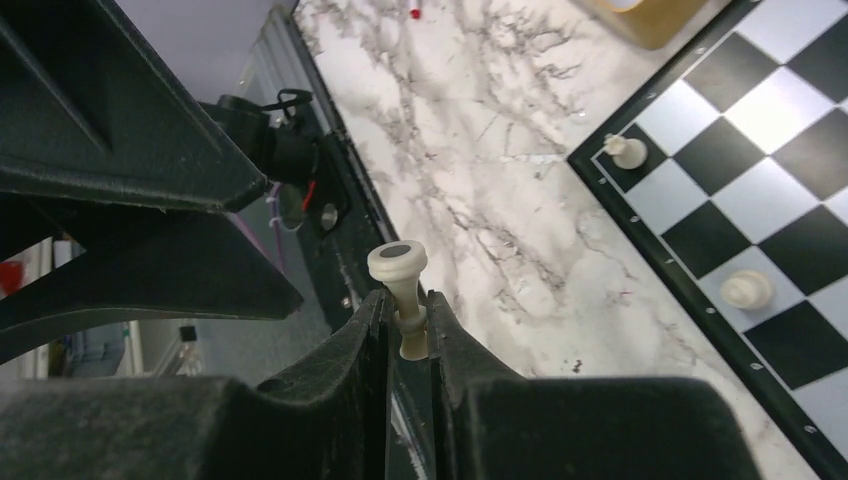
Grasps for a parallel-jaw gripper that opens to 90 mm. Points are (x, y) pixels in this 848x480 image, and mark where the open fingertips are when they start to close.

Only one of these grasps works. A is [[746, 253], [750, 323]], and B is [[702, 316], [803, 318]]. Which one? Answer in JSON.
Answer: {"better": "A", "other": "slips"}

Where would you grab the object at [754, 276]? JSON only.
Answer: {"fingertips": [[701, 287], [802, 289]]}

